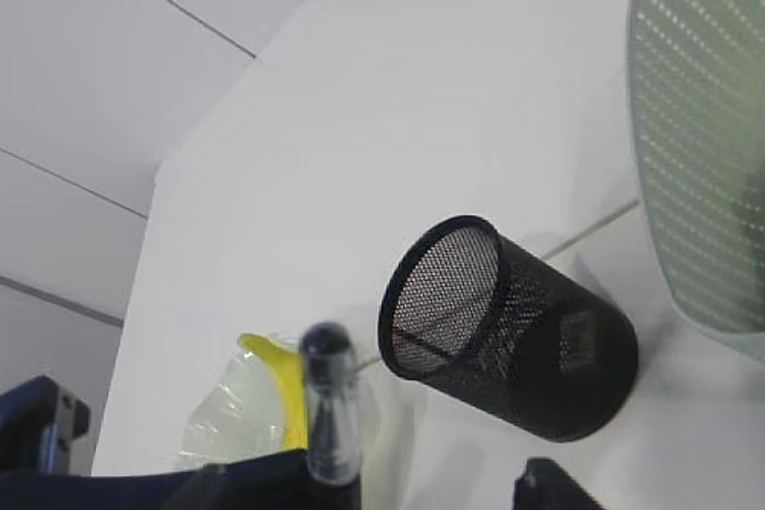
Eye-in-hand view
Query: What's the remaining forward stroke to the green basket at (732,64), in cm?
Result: 27.2 cm forward.
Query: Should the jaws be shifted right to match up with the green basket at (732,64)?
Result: Yes
